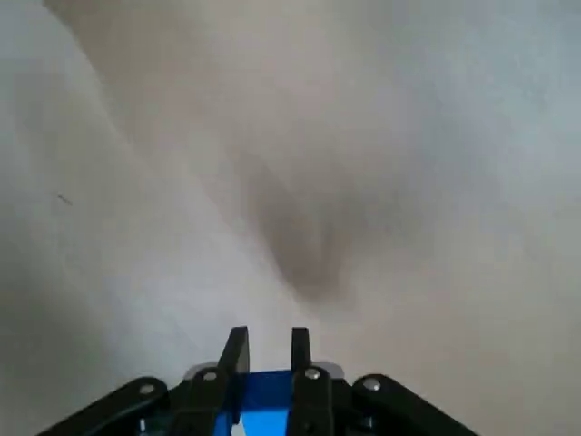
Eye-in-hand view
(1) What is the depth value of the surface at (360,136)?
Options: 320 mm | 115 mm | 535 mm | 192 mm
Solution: 192 mm
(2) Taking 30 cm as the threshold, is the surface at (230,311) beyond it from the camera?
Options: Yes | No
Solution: No
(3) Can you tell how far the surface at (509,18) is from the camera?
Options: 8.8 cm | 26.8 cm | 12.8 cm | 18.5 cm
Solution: 18.5 cm
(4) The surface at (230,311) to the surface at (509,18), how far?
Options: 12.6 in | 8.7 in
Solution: 8.7 in
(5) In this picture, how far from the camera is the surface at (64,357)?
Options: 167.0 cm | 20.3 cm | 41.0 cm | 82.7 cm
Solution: 20.3 cm
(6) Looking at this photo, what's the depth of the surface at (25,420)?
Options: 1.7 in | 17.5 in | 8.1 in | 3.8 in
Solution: 8.1 in
